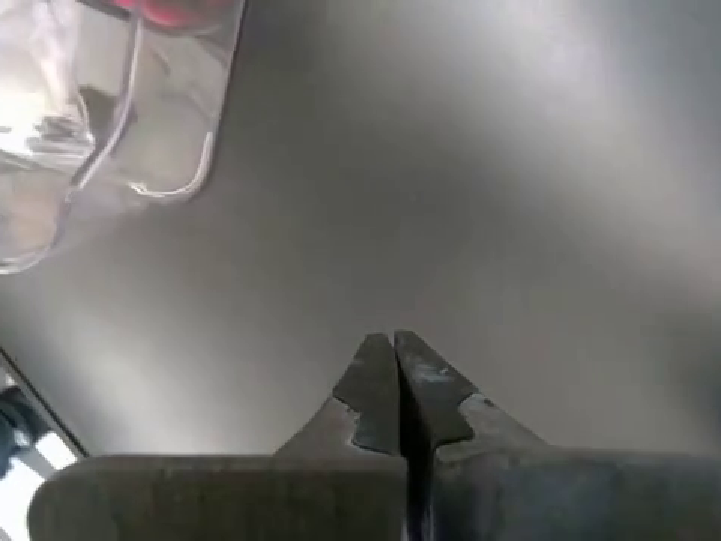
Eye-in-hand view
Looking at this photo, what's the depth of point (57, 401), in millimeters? About 297 millimeters.
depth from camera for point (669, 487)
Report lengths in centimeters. I'd say 3.6 centimeters.
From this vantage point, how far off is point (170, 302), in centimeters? The camera is 26.4 centimeters from point (170, 302).
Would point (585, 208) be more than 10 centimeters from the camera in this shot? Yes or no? yes
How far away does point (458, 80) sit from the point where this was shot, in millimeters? 211 millimeters or so.
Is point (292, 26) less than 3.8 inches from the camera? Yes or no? no
